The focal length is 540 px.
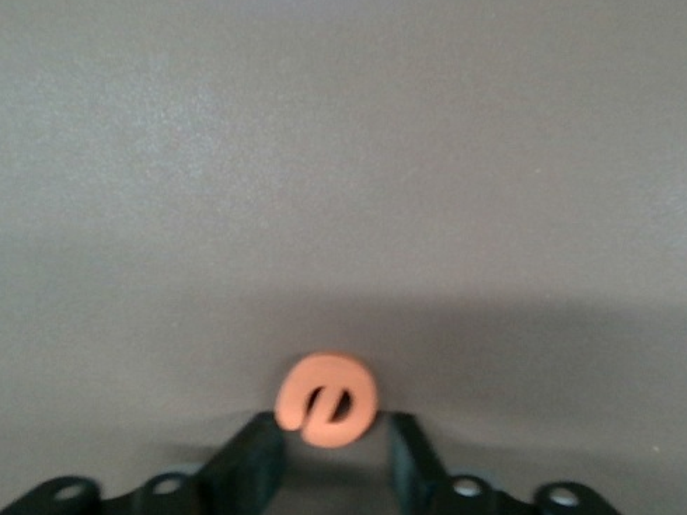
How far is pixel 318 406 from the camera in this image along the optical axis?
0.488ft

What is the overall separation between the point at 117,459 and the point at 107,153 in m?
0.09

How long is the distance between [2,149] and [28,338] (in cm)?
5.5

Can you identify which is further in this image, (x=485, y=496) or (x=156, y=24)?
(x=156, y=24)

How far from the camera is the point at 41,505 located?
0.367 ft

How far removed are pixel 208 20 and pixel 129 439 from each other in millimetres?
122

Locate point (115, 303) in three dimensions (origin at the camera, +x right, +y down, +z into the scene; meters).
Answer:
(-0.065, 0.013, 0.158)

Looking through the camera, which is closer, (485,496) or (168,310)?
(485,496)

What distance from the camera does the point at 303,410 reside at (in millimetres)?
149

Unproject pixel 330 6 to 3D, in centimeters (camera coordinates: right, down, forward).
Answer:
(-0.4, -7.2, 15.4)

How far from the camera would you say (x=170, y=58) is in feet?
0.51

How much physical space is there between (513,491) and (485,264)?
0.07 metres

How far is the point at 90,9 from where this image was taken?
0.515 feet

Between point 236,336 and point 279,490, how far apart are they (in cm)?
4.6

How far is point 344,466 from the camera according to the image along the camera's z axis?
0.513 feet

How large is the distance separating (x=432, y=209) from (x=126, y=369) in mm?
98

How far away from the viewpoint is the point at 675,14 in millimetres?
150

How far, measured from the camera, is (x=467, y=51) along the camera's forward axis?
0.15m

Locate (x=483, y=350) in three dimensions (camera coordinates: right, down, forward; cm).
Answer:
(4.0, 2.6, 15.4)

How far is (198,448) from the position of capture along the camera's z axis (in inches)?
6.22
